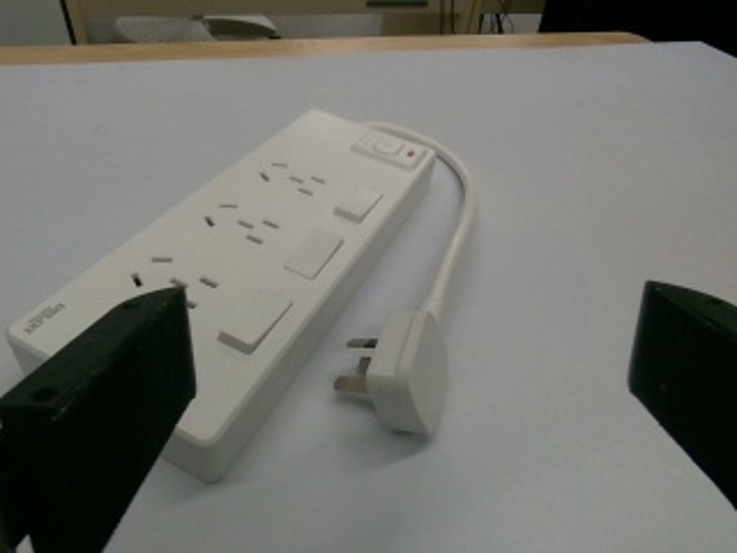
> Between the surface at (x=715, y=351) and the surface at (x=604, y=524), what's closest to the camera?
the surface at (x=715, y=351)
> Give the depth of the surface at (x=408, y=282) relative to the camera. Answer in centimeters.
roughly 24.3 centimetres
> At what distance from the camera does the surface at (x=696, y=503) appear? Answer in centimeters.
roughly 17.8 centimetres
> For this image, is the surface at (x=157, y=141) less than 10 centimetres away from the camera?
no
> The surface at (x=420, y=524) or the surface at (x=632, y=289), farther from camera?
the surface at (x=632, y=289)
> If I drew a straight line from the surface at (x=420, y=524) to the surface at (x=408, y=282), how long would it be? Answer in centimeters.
roughly 11.3 centimetres
